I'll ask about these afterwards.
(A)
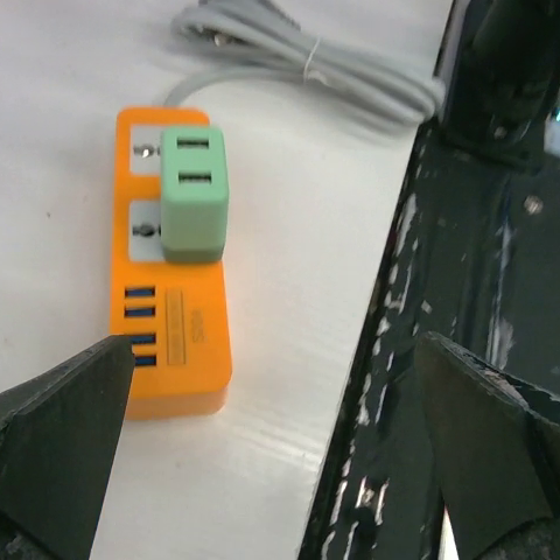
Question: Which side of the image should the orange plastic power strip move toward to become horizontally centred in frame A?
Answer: right

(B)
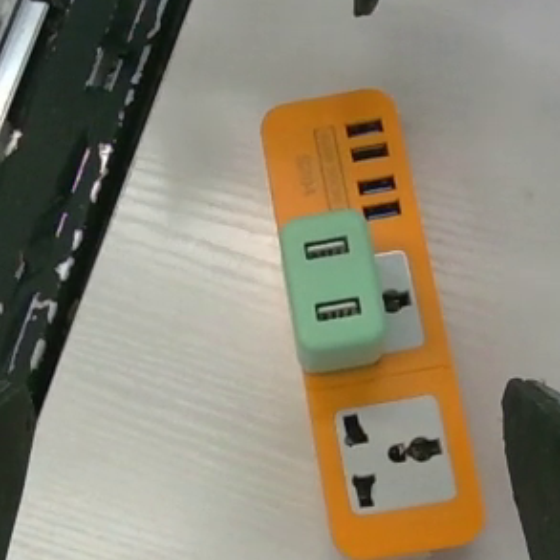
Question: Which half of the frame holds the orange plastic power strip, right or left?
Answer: right

